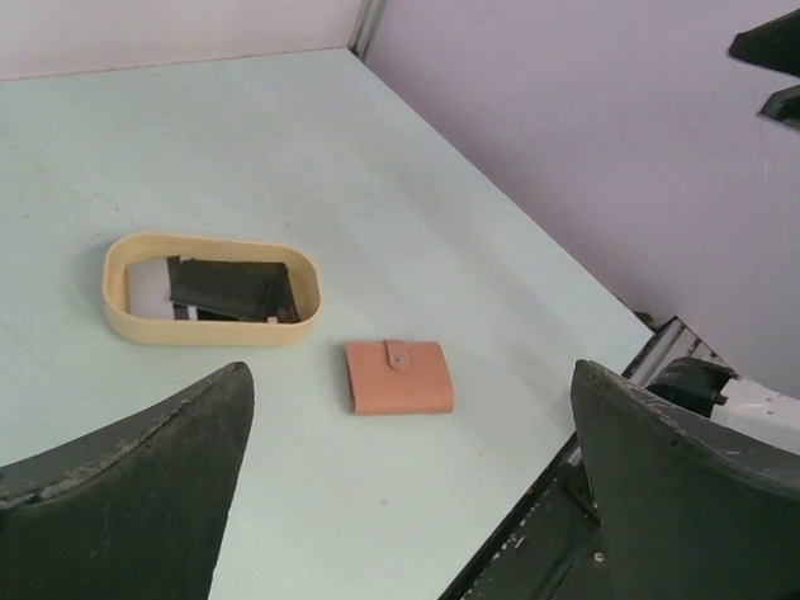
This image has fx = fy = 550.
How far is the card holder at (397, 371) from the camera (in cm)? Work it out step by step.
True size ≈ 7.5 cm
Edge pixels: (399, 341), (401, 413)
Size in pixels = sqrt((401 - 399)^2 + (413 - 341)^2) = 72 px
Depth = focal length * true size / size in pixels = 550 * 7.5 / 72 = 57.3 cm
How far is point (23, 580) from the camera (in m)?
0.063
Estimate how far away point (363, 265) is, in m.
0.641
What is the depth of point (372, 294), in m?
0.618
